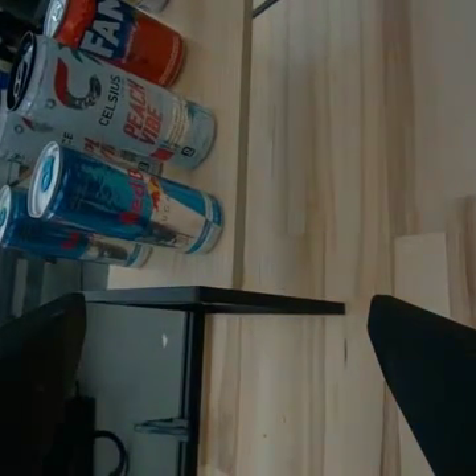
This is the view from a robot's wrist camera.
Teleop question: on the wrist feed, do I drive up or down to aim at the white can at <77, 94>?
up
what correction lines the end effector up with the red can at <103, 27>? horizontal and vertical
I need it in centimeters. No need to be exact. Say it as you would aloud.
nine centimetres to the left, ten centimetres up
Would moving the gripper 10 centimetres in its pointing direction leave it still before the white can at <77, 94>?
yes
